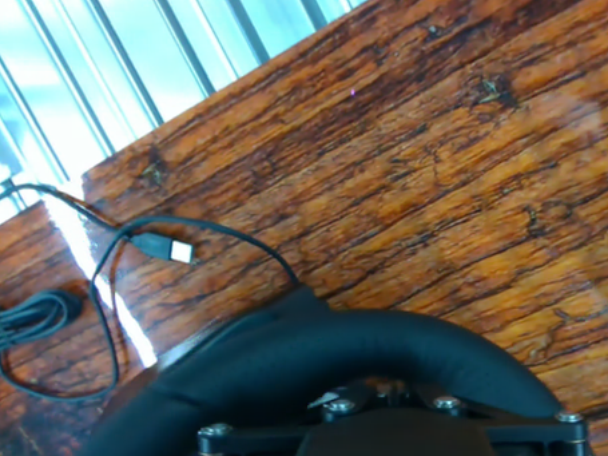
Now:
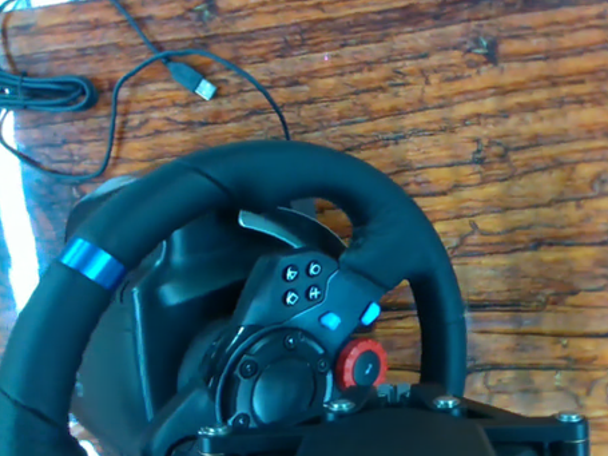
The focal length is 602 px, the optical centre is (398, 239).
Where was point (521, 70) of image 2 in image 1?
[554, 101]
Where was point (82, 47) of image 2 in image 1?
[48, 257]
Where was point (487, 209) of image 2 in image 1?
[571, 288]
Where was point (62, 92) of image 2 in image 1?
[41, 315]
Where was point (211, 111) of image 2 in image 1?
[204, 280]
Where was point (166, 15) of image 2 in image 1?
[116, 192]
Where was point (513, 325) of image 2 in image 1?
out of view
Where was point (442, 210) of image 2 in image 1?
[514, 307]
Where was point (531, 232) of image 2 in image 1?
out of view
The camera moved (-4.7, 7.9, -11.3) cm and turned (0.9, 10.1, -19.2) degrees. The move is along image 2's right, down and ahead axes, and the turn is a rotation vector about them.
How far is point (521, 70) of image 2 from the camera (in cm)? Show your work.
Same point in image 1: (554, 101)
Lens distortion: small
Without the rotation = (554, 101) rotated by (-0.9, -10.1, 19.2) degrees = (480, 155)
Parallax in y = 155 - 70 = 85 px
Pixels from centre = 155 - 239 = -84 px
Depth = (focal length × move down - pixels from centre × move ahead) / parallax = (602 × 7.9 - (-84) × (-11.3)) / 85 = (4755.8 - 949.2) / 85 = 3806.6 / 85 = 44.8 cm
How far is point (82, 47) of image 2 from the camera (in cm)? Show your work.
Same point in image 1: (48, 257)
Lens distortion: small
Without the rotation = (48, 257) rotated by (-0.9, -10.1, 19.2) degrees = (-95, 119)
Parallax in x = -95 - 82 = -177 px
Pixels from centre = -95 - 398 = -493 px
Depth = (focal length × move right - pixels from centre × move ahead) / parallax = (602 × (-4.7) - (-493) × (-11.3)) / (-177) = (-2829.4 - 5570.9) / (-177) = -8400.3 / (-177) = 47.5 cm
